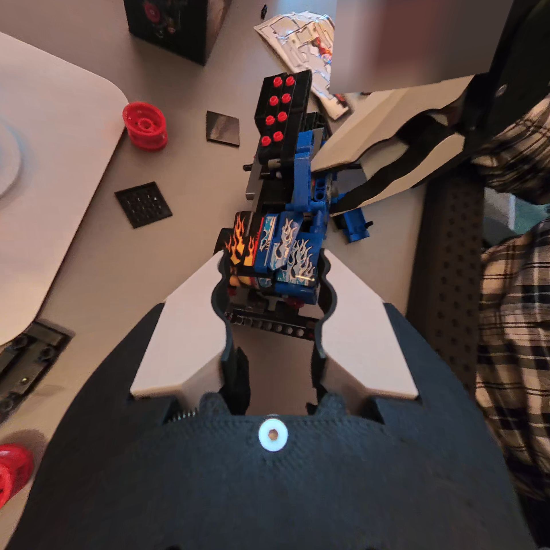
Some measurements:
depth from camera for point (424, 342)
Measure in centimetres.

7.5 centimetres

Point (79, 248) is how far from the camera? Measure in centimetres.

17.0 centimetres

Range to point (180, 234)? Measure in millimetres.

198 millimetres

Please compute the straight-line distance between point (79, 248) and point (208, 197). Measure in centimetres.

10.6 centimetres

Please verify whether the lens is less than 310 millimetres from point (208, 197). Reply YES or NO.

YES

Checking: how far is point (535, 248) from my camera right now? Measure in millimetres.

282 millimetres

